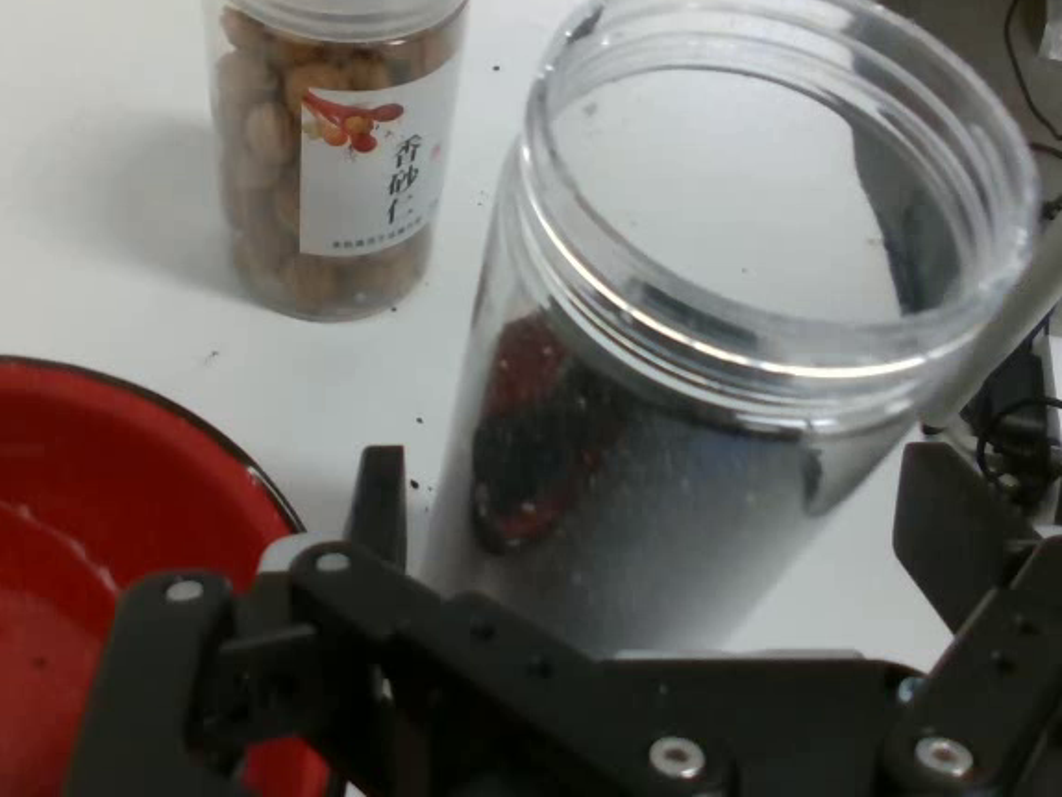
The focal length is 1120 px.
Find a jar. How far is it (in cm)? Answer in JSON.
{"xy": [335, 10], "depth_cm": 23.9}
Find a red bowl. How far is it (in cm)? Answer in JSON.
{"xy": [45, 483], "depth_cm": 24.9}
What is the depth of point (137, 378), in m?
0.311
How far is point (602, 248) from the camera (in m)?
0.129
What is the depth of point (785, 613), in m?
0.295
